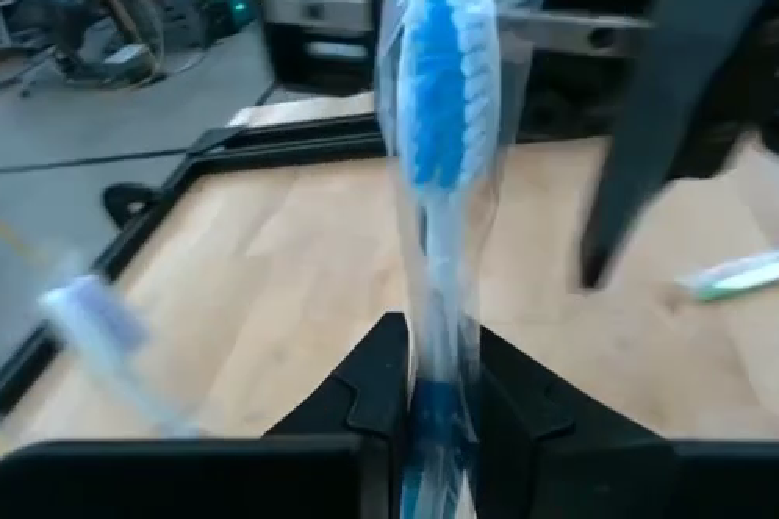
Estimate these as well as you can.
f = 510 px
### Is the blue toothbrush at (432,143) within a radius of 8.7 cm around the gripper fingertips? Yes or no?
Yes.

